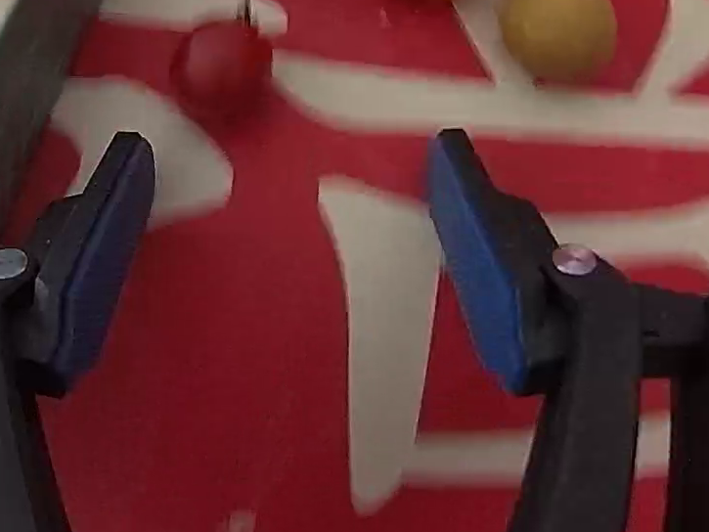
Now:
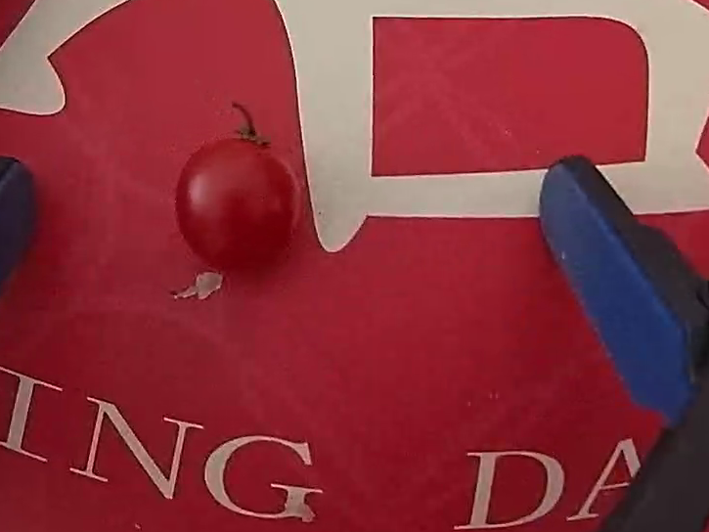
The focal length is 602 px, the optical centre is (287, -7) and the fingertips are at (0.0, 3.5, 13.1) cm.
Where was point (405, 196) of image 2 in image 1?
[447, 461]
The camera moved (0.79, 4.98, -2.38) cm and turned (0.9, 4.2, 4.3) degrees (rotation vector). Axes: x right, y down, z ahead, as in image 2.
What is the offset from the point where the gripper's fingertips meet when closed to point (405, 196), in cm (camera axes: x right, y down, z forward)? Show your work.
Same point in image 1: (447, 461)
Lens distortion: too large to triangulate
Estimated depth ~ 11.3 cm
Right of the camera ~ 2.3 cm
Down from the camera ~ 4.0 cm
Offset = (right, down, depth) - fingertips = (2.3, 4.0, 11.3) - (0.0, 3.5, 13.1) = (2.3, 0.5, -1.8) cm
Is that point where the fingertips would close? maybe
